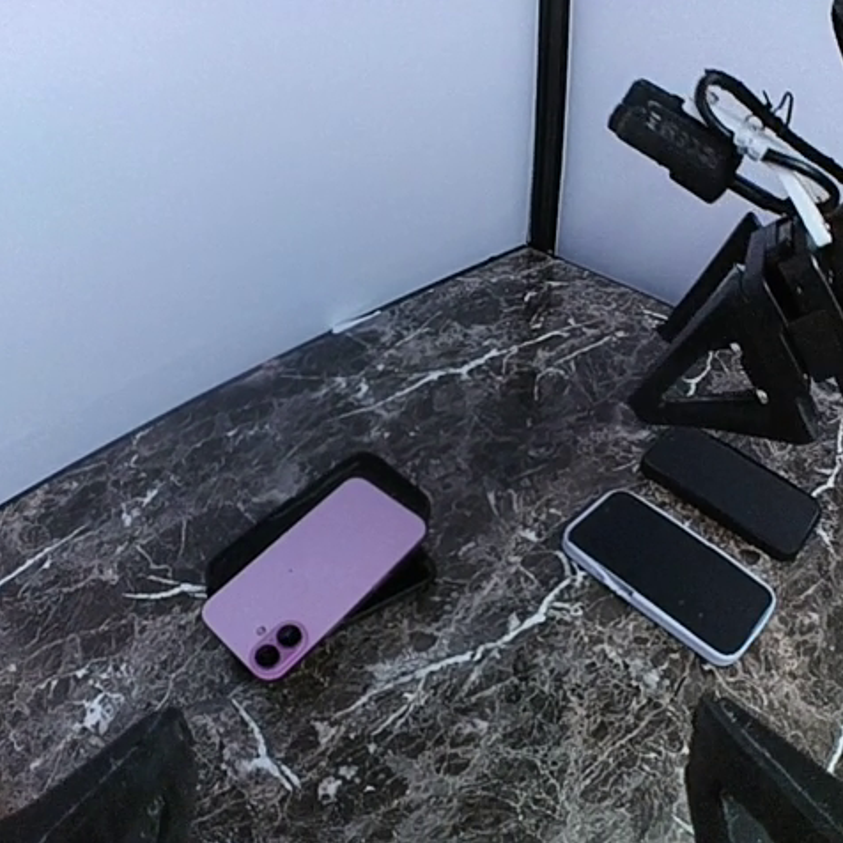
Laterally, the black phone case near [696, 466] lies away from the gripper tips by 212 mm to the right.
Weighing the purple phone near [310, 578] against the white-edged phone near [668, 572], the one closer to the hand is the purple phone.
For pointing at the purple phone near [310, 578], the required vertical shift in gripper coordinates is down.
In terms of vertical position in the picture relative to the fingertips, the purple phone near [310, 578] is further up.
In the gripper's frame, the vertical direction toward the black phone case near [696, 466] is down.
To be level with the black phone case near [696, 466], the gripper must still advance 346 mm.
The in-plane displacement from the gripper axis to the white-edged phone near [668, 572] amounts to 158 mm to the right and 159 mm down.
